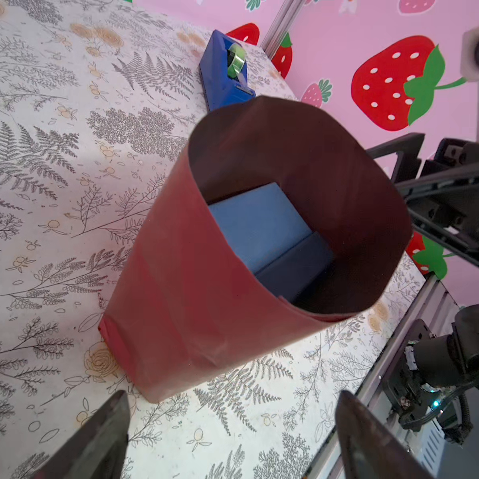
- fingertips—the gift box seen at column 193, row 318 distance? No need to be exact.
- Looks like 3 cm.
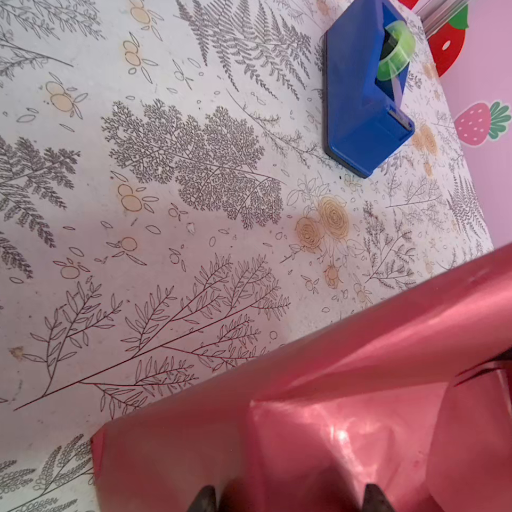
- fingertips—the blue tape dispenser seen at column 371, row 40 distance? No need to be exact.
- Looks like 37 cm.
